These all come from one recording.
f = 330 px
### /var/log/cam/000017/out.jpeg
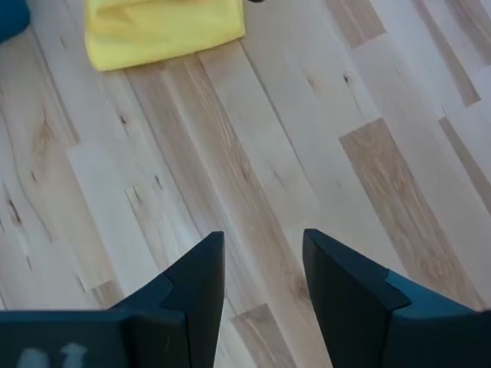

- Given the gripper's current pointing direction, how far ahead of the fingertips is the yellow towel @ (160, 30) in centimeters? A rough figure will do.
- ~27 centimetres
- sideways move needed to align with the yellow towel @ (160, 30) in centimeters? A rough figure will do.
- 8 centimetres to the left
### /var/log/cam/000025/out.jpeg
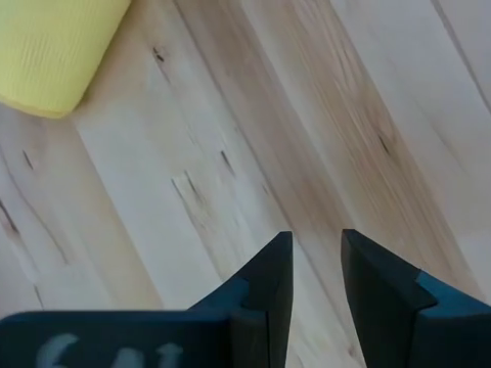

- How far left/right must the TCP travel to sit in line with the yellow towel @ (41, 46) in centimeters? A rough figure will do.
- 13 centimetres to the left
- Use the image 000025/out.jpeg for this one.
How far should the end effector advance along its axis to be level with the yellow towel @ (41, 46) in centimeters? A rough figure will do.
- ~9 centimetres
